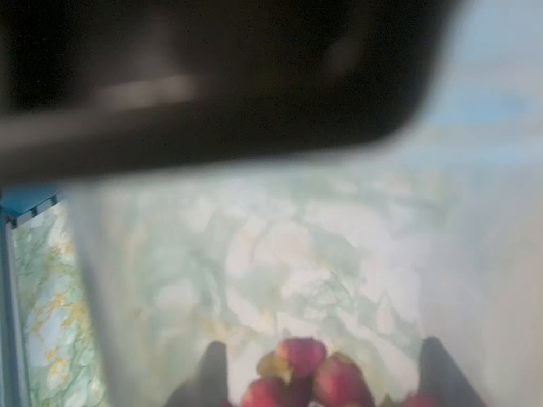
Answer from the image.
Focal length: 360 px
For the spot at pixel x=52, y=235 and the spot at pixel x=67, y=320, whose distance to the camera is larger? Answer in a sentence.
The spot at pixel x=52, y=235 is the farther one.
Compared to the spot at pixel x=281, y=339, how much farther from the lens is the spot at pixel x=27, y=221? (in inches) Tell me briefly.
Close to 13.1 inches.
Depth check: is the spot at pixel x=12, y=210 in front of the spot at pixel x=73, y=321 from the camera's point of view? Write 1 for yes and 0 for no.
0
